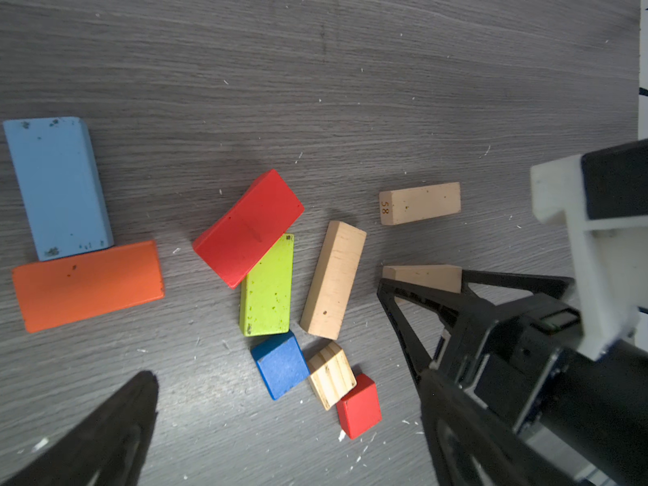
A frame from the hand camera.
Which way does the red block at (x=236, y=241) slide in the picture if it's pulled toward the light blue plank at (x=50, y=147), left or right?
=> left
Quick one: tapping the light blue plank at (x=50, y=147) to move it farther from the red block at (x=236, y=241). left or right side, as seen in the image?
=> right
